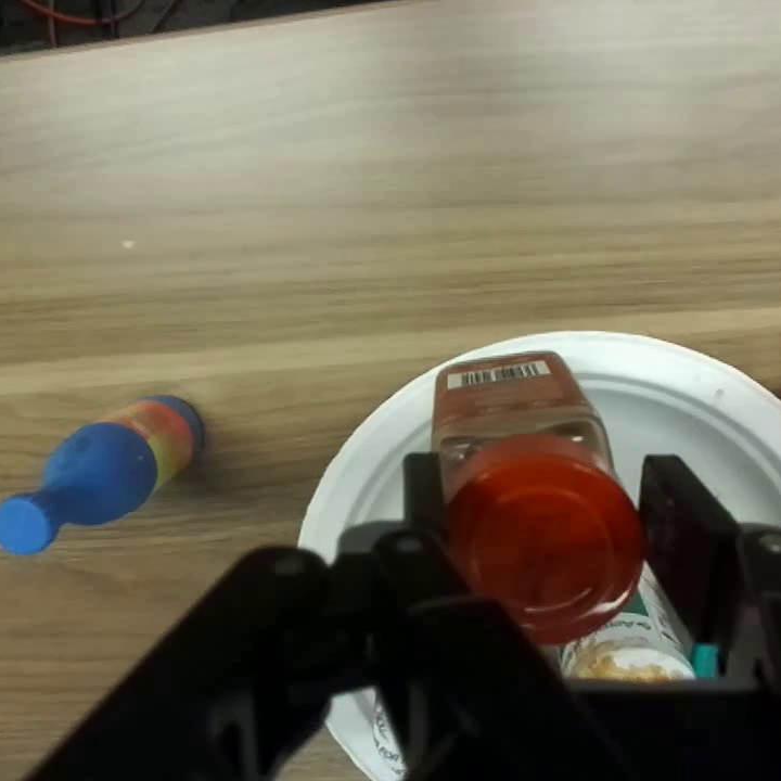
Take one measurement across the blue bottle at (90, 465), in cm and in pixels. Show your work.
True size ≈ 3.1 cm
Endpoints: (74, 433), (116, 517)
Size in the image = √((116 − 74)² + (517 − 433)²) = 94 px
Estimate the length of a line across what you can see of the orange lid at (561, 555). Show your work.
True size ≈ 4.4 cm
Endpoints: (478, 453), (611, 617)
Size in the image = √((611 − 478)² + (617 − 453)²) = 211 px
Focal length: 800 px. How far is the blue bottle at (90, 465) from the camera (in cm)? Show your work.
Depth = focal length × true size ÷ size in the image = 800 × 3.1 ÷ 94 = 26.4 cm
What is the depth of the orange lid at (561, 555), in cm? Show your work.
Depth = focal length × true size ÷ size in the image = 800 × 4.4 ÷ 211 = 16.7 cm
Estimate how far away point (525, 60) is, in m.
0.284
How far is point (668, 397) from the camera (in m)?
0.288
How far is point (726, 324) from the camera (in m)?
0.296
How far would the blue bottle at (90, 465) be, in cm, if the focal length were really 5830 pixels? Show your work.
Depth = focal length × true size ÷ size in the image = 5830 × 3.1 ÷ 94 = 192.3 cm
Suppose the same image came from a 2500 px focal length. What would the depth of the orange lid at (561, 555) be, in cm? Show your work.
Depth = focal length × true size ÷ size in the image = 2500 × 4.4 ÷ 211 = 52.1 cm
